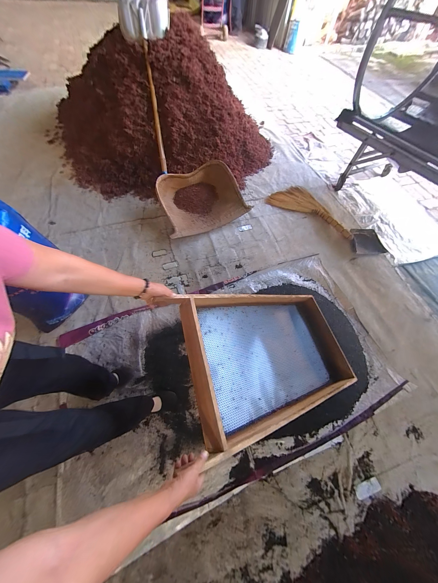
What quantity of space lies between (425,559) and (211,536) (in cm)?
83.8

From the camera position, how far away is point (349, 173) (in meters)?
1.632

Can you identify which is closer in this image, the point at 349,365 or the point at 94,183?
the point at 349,365

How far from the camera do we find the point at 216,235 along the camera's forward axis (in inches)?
58.22

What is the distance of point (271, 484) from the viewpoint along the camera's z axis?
86.5 centimetres

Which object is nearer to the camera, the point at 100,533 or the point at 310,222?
the point at 100,533

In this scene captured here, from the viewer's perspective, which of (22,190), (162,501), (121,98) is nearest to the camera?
(162,501)

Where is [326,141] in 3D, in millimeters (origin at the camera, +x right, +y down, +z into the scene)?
(1159, -1613, 2005)

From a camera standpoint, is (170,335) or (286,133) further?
(286,133)

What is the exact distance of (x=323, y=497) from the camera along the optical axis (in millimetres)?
847

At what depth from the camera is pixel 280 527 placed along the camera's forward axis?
794 millimetres

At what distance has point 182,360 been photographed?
42.26 inches

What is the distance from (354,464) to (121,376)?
1.242 m

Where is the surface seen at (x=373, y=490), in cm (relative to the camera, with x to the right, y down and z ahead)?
(70.7, 91.4, 85.5)

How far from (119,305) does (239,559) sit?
1293mm

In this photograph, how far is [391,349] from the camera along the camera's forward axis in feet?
3.688

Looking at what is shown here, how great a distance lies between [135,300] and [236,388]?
32.87 inches

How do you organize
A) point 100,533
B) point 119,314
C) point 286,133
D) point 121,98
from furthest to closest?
point 286,133, point 121,98, point 119,314, point 100,533

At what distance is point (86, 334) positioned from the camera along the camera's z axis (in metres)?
1.096

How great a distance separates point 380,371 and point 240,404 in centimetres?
91.8

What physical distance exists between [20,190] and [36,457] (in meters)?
2.095

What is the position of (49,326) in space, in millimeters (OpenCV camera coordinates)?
(-933, 194, 1026)

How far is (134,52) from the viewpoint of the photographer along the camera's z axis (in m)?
1.265
